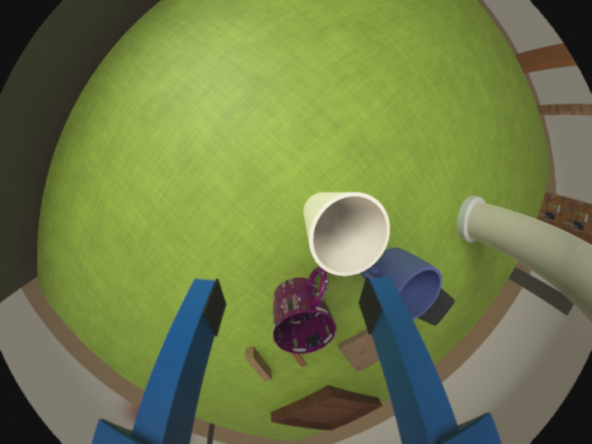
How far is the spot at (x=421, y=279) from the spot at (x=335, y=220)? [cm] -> 16.5
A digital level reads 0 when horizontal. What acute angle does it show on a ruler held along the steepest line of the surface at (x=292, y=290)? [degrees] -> 89
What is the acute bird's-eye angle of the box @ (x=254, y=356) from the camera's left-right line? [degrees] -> 72
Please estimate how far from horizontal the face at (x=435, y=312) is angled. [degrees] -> 0
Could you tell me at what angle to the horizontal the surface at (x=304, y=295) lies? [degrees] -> 89
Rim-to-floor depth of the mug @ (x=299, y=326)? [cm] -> 7.3
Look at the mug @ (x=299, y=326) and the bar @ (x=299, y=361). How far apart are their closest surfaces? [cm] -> 7.6
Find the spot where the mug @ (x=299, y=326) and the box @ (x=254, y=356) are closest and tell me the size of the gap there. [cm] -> 9.1
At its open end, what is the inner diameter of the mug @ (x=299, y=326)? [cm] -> 7.2
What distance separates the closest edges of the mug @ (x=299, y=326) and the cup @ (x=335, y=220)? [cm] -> 2.9
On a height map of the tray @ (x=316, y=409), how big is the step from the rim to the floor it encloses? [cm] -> 2.7
